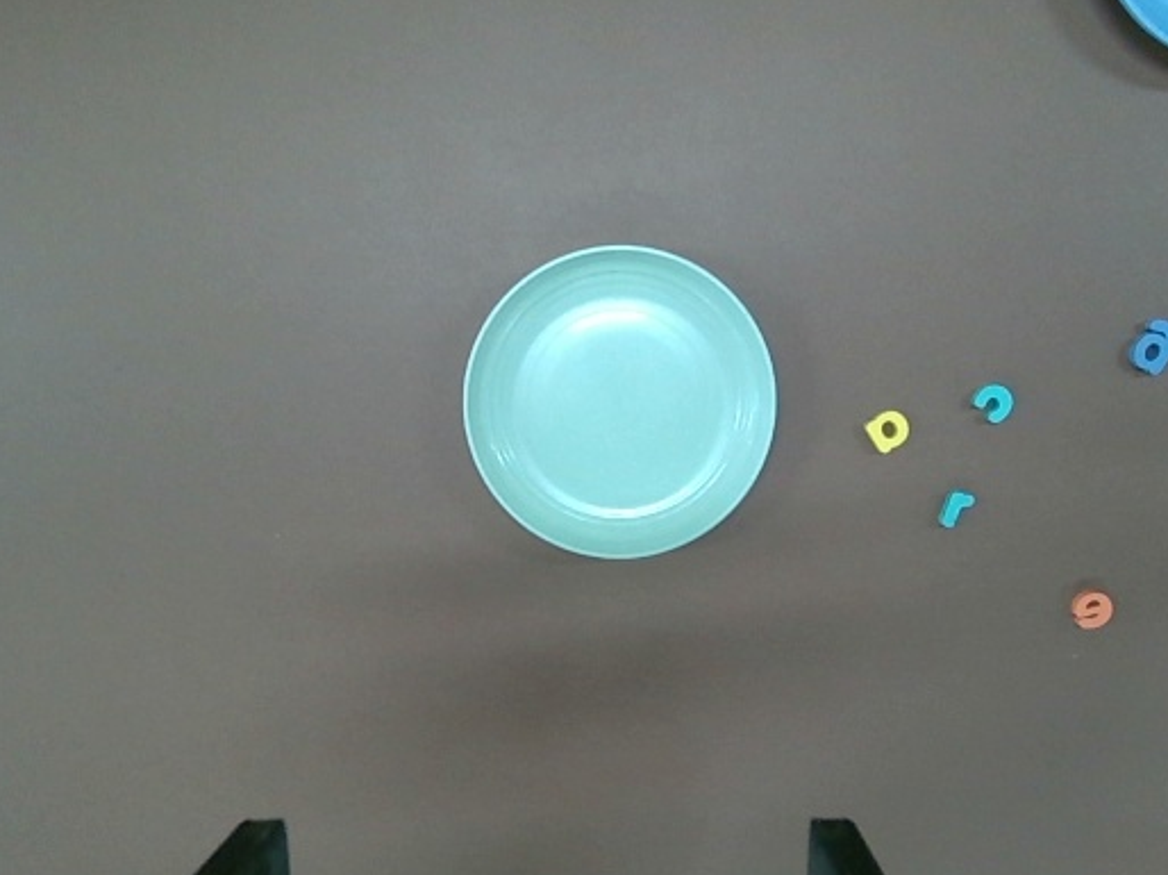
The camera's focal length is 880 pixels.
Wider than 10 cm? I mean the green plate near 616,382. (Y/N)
Y.

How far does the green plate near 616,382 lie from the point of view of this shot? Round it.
Roughly 57 cm from the viewpoint.

